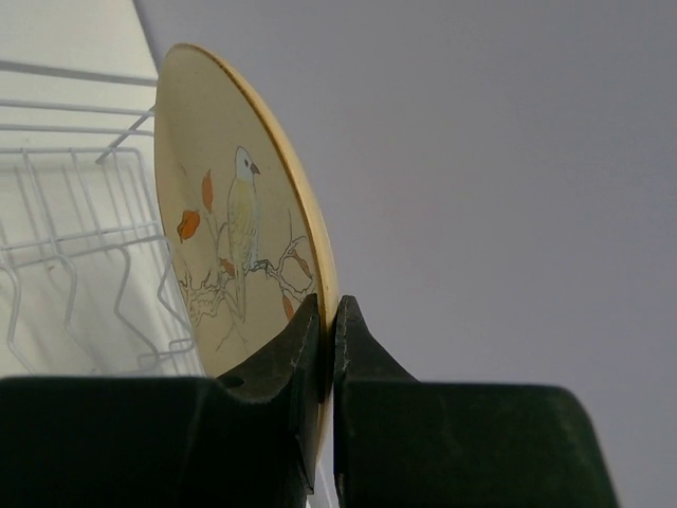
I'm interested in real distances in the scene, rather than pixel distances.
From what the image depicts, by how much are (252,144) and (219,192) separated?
0.043 m

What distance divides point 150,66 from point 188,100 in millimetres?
244

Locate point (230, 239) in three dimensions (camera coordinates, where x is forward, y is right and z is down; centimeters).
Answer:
(20.4, -5.7, -0.6)

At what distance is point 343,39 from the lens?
0.935ft

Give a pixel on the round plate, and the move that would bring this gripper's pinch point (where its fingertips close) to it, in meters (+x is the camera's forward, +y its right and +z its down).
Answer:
(238, 243), offset (0.049, -0.046, -0.022)

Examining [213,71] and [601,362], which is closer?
[213,71]

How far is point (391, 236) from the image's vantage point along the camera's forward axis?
310 millimetres

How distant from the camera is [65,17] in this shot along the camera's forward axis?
328 millimetres

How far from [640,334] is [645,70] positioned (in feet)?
0.482

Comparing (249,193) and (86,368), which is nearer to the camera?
(249,193)

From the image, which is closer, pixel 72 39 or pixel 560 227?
pixel 560 227

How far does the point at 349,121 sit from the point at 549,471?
292 millimetres

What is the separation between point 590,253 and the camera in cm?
24.5

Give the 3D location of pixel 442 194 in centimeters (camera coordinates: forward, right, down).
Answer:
(28.1, 6.4, -3.9)

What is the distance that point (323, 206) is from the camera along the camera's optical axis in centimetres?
33.4

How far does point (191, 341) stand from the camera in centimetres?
37.4

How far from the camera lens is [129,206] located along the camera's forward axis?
34.8 centimetres

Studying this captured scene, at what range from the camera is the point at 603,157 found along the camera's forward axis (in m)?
0.228
